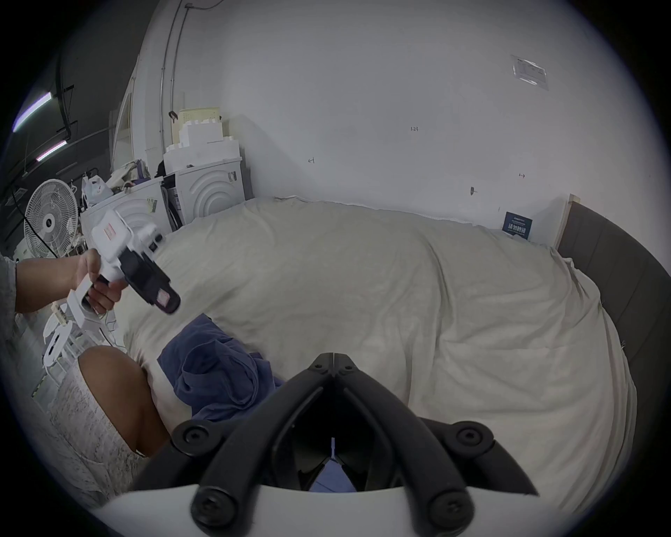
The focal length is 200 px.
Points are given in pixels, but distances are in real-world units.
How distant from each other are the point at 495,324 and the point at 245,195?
181.4 cm

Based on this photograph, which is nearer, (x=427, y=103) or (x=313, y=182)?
(x=427, y=103)

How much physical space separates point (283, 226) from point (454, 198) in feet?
2.89

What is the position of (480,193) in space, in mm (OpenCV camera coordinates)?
(763, -393, 816)

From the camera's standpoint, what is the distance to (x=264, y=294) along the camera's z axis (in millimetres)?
439

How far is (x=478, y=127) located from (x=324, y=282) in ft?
3.48

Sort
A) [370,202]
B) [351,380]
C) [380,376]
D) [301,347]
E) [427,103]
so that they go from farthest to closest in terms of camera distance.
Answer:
[370,202] → [427,103] → [301,347] → [380,376] → [351,380]

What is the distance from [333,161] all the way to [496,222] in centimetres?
102.1

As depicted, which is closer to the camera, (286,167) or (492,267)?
(492,267)

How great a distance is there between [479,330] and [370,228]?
54.1cm

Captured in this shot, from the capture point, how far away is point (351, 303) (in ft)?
1.35

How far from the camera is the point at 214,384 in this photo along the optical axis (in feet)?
0.67

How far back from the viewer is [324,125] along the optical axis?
1020 mm

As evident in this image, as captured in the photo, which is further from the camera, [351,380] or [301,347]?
[301,347]

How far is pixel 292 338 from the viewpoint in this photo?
1.108ft

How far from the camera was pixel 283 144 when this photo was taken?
1207 millimetres

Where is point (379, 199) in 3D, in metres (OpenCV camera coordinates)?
(0.260, -0.406, 1.109)

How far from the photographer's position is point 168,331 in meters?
0.33

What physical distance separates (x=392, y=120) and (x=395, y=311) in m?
1.01

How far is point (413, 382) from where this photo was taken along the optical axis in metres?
0.25

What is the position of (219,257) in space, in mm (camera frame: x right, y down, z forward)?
(-390, -36, 596)

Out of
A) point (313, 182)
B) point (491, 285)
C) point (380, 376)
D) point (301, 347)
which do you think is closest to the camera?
point (380, 376)

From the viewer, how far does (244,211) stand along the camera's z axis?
1038 millimetres
